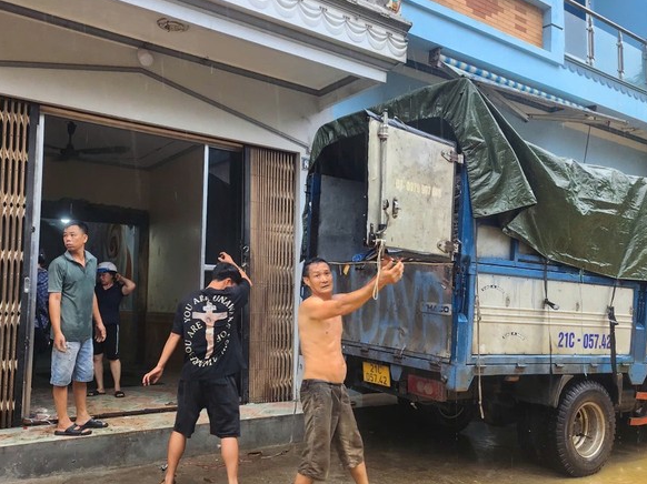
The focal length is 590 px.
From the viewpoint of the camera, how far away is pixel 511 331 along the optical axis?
15.5 ft

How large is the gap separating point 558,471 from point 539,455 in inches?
7.1

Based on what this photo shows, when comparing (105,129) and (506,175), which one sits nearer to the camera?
(506,175)

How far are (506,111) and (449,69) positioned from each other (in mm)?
1802

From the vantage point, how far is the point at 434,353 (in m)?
4.63

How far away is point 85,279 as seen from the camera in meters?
4.81

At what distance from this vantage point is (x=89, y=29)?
531 centimetres

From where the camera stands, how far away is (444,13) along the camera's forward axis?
7521 millimetres

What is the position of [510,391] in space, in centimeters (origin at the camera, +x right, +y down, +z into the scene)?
(158, 126, 506)

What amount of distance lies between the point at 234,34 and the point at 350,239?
2.22 meters

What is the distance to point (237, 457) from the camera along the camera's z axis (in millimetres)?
4145

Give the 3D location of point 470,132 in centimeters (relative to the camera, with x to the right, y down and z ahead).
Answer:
(112, -83, 460)

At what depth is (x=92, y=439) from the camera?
471 cm

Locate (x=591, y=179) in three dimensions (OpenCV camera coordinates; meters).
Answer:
(2.33, -0.54, 5.27)

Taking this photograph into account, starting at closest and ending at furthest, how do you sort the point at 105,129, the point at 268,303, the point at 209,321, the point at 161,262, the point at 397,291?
the point at 209,321, the point at 397,291, the point at 268,303, the point at 105,129, the point at 161,262

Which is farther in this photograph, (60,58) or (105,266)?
(105,266)

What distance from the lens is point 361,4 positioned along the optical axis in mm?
5968

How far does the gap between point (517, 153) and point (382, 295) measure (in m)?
1.62

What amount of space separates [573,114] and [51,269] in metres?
7.91

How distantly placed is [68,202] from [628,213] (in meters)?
8.20

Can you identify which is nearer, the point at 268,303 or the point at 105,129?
the point at 268,303

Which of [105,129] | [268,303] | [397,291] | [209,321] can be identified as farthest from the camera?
[105,129]

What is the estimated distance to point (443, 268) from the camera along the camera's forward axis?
4.66 meters
